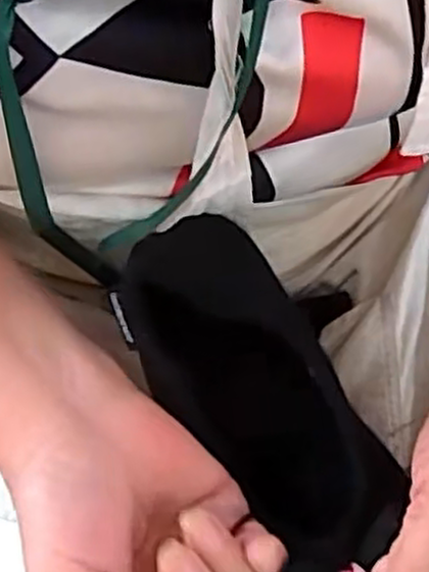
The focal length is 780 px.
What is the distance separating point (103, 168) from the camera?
29.0 cm

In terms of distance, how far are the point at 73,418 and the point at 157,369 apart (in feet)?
0.145

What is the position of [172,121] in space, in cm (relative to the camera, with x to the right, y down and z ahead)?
(-1.5, -5.9, 27.5)

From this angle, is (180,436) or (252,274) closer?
(180,436)

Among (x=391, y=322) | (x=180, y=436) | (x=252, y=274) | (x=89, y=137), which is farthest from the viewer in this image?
(x=391, y=322)

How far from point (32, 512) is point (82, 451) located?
0.089 feet

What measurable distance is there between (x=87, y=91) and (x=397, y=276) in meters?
0.217

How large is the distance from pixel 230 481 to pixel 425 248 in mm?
180

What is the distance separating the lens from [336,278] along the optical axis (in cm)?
42.1

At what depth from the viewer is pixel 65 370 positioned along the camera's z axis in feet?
1.025

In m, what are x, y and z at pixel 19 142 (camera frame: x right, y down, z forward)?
(-0.067, -0.050, 0.265)

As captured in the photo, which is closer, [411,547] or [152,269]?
[411,547]

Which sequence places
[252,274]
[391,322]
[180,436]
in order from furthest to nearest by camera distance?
[391,322]
[252,274]
[180,436]

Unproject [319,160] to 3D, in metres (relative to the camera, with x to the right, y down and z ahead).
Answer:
(0.047, -0.056, 0.347)

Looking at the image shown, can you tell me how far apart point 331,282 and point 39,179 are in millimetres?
193

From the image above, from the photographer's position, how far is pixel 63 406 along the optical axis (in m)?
0.300

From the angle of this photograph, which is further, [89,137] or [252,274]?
[252,274]

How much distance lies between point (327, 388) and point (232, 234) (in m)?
0.086

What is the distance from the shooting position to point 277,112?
10.86 inches

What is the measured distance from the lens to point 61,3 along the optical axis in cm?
23.0

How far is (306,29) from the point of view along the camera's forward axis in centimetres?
25.1

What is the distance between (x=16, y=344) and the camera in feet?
1.035

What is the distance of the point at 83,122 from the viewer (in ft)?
0.866
